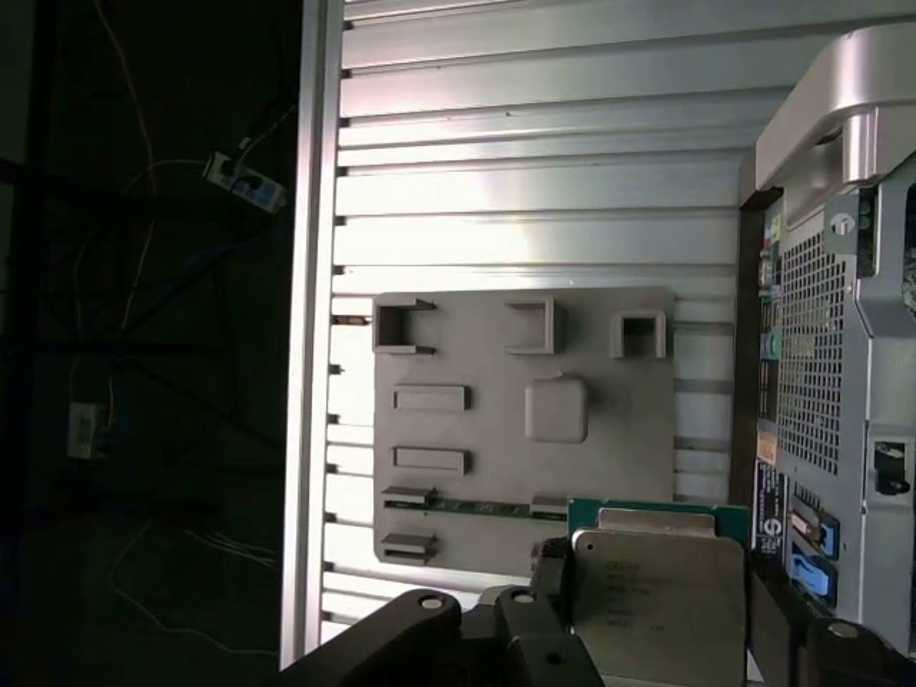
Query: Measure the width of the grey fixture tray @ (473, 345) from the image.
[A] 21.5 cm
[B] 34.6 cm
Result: [A]
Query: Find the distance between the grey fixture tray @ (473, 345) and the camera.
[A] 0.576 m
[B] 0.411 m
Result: [B]
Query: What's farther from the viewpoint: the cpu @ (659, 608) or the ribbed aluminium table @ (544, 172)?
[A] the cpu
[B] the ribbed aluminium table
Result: [B]
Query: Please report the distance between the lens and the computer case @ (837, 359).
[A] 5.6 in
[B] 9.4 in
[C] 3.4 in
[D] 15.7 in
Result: [B]
